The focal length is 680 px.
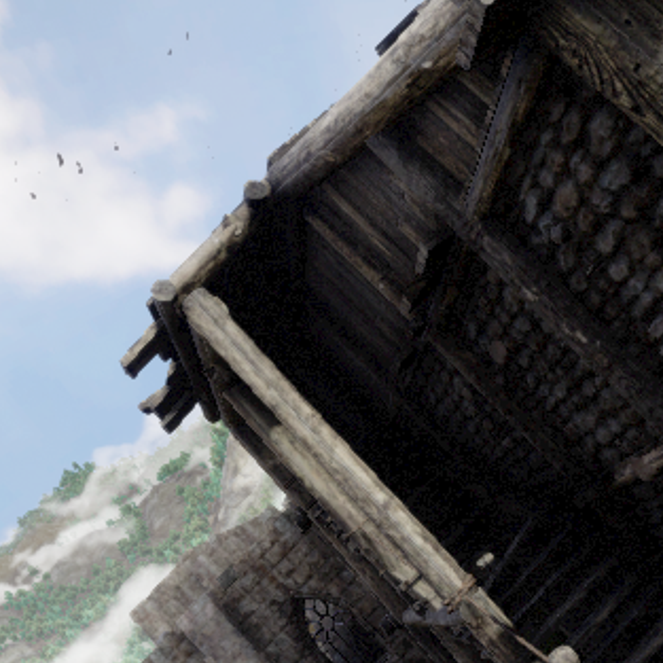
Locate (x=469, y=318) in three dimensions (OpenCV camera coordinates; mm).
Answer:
(1635, -111, 7968)

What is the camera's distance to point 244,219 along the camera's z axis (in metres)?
9.61

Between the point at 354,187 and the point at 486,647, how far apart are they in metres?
5.59

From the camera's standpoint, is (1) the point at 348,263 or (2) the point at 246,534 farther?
(2) the point at 246,534

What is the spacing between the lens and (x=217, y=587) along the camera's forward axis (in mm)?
19183

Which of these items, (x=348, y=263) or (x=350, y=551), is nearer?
(x=348, y=263)

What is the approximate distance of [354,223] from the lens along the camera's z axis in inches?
350

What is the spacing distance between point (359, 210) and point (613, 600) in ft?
17.9

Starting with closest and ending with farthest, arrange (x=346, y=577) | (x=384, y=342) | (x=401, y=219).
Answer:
(x=401, y=219) < (x=384, y=342) < (x=346, y=577)

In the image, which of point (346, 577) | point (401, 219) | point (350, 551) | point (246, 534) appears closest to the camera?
point (401, 219)

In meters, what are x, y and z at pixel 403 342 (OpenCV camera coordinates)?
(1.05, 0.20, 9.73)

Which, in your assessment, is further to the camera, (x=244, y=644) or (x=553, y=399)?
(x=244, y=644)

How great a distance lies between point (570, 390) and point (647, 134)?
3178 millimetres

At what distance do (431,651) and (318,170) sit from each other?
27.3ft

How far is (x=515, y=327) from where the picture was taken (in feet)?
23.8

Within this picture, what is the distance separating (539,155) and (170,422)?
28.3 feet

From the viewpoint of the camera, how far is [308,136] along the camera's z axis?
8370mm

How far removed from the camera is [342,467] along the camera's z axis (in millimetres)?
8063

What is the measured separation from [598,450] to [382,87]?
14.2 feet

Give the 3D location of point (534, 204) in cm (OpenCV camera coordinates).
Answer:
(174, -104, 585)

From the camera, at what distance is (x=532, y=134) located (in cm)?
543

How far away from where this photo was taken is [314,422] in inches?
328

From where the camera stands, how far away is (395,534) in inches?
304
